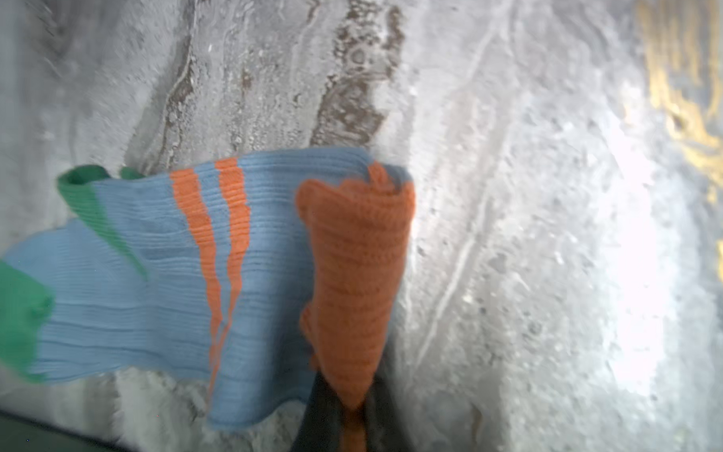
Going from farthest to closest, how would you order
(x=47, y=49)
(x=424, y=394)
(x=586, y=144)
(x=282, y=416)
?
(x=47, y=49) → (x=282, y=416) → (x=424, y=394) → (x=586, y=144)

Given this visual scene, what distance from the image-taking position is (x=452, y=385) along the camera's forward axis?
0.300ft

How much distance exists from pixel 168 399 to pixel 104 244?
3.43 inches

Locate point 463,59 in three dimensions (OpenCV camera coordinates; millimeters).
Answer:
(31, -48, 81)

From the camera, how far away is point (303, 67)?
10.1cm

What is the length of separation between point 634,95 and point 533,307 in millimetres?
58

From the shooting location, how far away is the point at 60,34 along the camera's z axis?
16.3cm

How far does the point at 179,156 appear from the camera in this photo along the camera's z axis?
131mm

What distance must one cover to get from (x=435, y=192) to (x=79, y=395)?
267mm

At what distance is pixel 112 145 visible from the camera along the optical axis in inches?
5.92

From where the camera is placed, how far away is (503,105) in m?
0.079

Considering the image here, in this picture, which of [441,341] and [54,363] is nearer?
[441,341]

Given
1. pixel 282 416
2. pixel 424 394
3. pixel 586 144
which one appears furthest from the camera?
pixel 282 416

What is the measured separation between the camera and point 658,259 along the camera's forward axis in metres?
0.070

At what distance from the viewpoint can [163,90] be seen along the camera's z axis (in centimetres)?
13.1

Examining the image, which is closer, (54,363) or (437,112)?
(437,112)

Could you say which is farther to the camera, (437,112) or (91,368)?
(91,368)

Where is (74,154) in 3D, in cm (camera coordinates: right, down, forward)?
(-18.4, -4.3, 16.7)

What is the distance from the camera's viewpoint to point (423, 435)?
97mm

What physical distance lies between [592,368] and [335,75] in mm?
116

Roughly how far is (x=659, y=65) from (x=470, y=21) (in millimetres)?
48

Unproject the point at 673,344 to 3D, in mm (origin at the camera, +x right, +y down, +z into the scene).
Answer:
(78, 28, 70)
